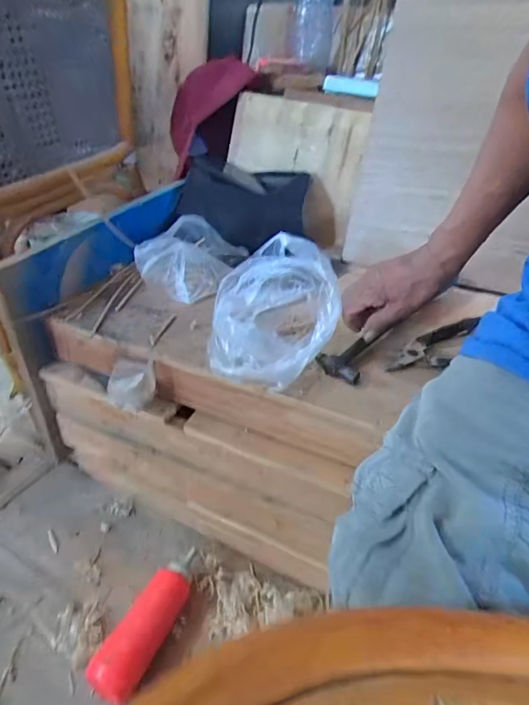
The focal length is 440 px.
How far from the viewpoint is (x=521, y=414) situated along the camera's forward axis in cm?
30.0

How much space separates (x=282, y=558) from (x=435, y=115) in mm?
650

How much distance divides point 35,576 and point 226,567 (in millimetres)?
259

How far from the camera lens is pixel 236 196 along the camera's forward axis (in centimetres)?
73.8

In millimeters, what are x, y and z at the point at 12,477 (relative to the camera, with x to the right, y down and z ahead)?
(-412, 204, 703)

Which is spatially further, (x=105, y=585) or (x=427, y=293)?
(x=105, y=585)

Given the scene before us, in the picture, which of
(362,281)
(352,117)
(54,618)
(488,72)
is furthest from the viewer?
(352,117)

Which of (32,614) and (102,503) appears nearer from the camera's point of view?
(32,614)

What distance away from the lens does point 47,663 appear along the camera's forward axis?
0.504m

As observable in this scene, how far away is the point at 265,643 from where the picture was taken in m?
0.181

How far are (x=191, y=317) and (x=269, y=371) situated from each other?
0.177m

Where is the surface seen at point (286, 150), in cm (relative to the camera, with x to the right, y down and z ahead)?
(3.9, -36.2, 77.6)

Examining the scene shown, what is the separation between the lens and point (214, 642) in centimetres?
53.1

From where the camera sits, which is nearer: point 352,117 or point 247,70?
point 352,117

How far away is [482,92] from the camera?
0.613 metres

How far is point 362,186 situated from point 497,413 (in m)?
0.532

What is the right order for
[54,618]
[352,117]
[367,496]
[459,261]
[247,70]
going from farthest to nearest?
[247,70], [352,117], [54,618], [459,261], [367,496]

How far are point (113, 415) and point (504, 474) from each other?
0.444m

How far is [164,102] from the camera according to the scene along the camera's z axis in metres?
0.997

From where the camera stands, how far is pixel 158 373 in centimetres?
52.5

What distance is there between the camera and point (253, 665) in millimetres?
173

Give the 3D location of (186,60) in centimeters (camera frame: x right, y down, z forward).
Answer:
(-17.6, -65.8, 96.8)

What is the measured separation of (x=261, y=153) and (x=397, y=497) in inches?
26.40
